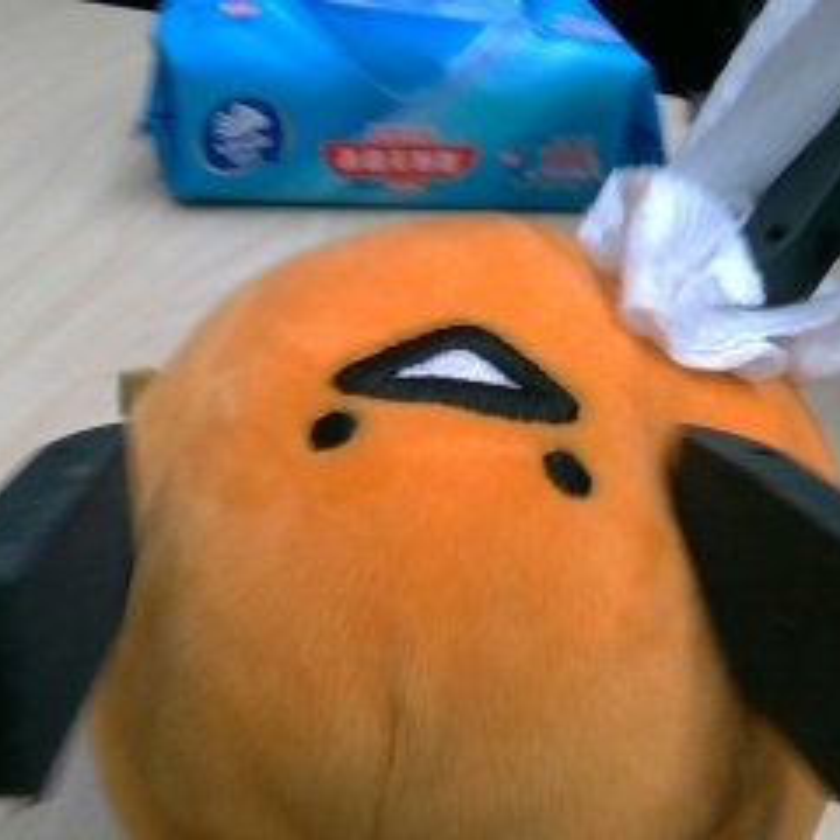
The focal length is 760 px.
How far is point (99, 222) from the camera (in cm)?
30.8
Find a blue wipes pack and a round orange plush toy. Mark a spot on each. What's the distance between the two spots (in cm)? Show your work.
Blue wipes pack: pixel (407, 103), depth ~ 28.8 cm
Round orange plush toy: pixel (418, 663), depth ~ 7.7 cm
Offset across the image ~ 14.7 cm
Depth offset = 28.8 - 7.7 = 21.1 cm
Total distance = sqrt(offset across the image**2 + depth offset**2) = sqrt(14.7**2 + 21.1**2) = 25.7 cm
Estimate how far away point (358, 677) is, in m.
0.08
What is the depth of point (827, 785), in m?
0.07
